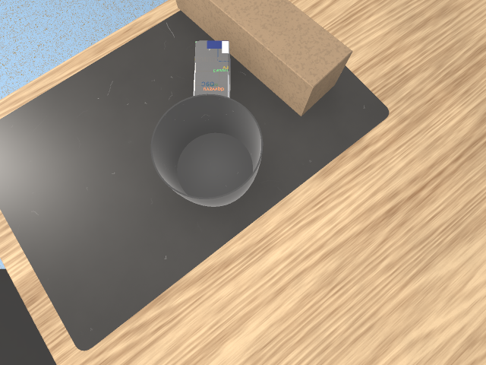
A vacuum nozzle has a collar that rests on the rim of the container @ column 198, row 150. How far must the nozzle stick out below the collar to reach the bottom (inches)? 2.6
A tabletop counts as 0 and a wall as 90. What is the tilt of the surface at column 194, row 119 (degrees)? 86
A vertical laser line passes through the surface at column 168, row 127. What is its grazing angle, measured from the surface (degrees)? 2
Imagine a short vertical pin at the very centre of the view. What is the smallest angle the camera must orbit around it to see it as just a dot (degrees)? 14
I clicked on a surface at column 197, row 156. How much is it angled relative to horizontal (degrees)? 0
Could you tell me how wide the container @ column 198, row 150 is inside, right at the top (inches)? 3.6
